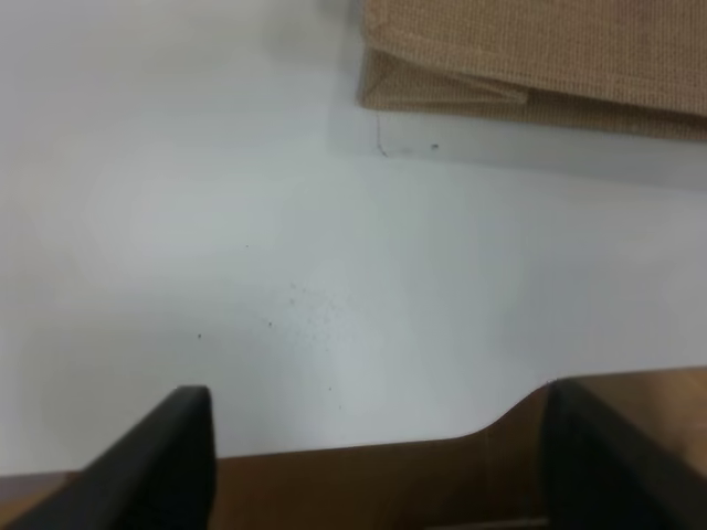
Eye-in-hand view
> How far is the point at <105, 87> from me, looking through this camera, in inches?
13.1 inches
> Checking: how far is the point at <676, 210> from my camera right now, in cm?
33.7 centimetres
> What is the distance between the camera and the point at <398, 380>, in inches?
12.4 inches
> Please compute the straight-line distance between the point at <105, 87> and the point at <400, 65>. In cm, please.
14.6 centimetres
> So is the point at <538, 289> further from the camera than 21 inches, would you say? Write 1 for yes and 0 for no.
0
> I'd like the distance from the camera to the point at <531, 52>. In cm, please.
29.3 centimetres
